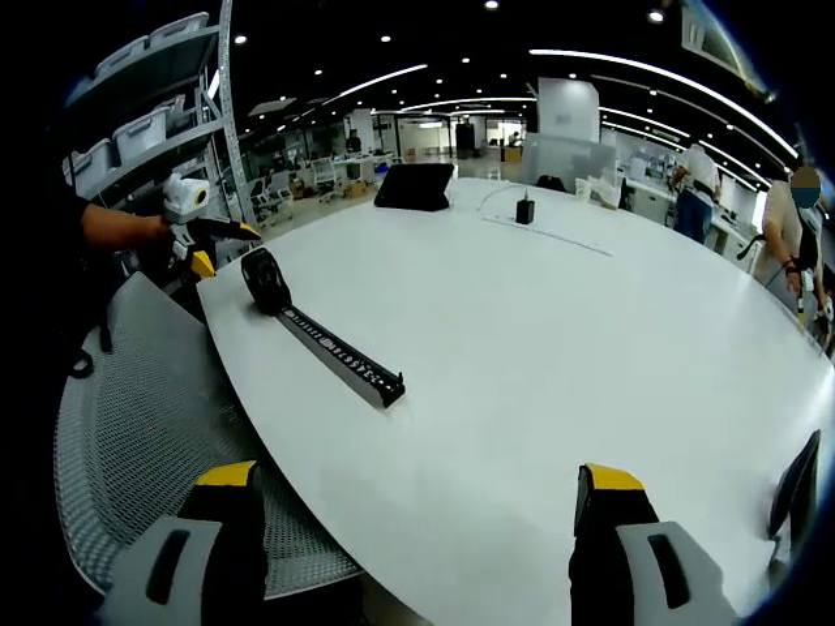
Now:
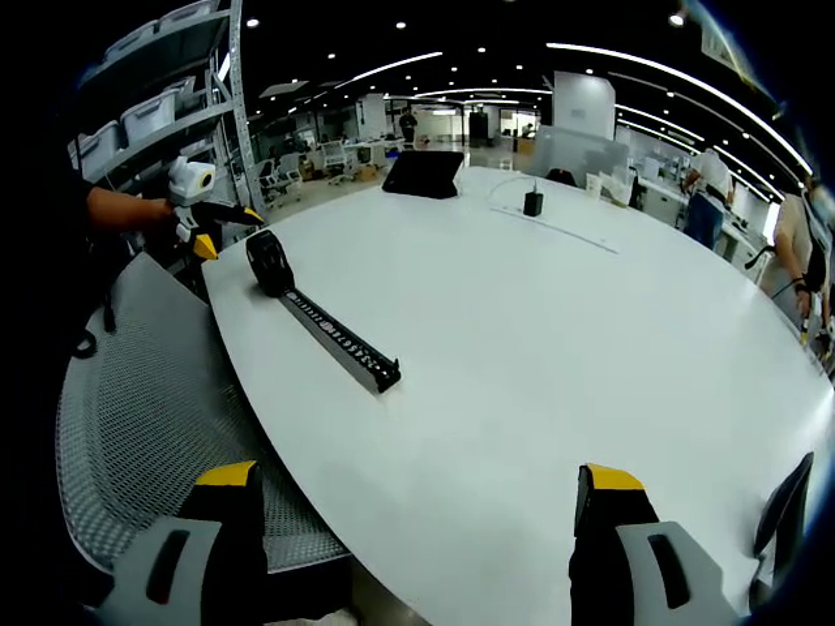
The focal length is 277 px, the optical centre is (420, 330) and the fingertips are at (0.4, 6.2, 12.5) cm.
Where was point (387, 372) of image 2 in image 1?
[391, 386]
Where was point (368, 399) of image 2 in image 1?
[372, 414]
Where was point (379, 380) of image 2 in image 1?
[383, 394]
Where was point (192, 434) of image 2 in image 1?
[193, 456]
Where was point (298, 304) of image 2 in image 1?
[296, 322]
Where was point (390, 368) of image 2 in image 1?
[394, 382]
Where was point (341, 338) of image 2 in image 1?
[342, 354]
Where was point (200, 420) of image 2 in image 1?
[201, 441]
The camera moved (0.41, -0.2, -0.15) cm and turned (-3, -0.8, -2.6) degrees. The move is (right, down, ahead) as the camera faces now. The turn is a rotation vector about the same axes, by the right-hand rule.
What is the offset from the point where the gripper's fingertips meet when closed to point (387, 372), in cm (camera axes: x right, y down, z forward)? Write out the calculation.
Match in image 1: (391, 386)
Lens distortion: small
Without the rotation = (391, 386) rotated by (3, 0.8, 2.6) degrees = (393, 370)
Shift in x = 393 - 387 = 6 px, too small to triangulate
Estimated depth ~ 22.3 cm
Right of the camera = (x - centre x) * depth / focal length = (387 - 420) * 22.3 / 277 = -2.7 cm
Down from the camera = (y - centre y) * depth / focal length = (372 - 330) * 22.3 / 277 = 3.4 cm
From the fingertips = (right, down, depth) - fingertips = (-2.7, 3.4, 22.3) - (0.4, 6.2, 12.5) = (-3.1, -2.8, 9.8) cm
Between the fingers? no
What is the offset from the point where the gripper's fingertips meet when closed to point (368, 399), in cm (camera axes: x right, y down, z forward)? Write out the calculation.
Match in image 1: (372, 414)
Lens distortion: small
Without the rotation = (372, 414) rotated by (3, 0.8, 2.6) degrees = (373, 396)
Shift in x = 373 - 368 = 5 px, too small to triangulate
Estimated depth ~ 21.8 cm
Right of the camera ~ -4.2 cm
Down from the camera ~ 5.7 cm
From the fingertips = (right, down, depth) - fingertips = (-4.2, 5.7, 21.8) - (0.4, 6.2, 12.5) = (-4.6, -0.5, 9.3) cm
Between the fingers? no
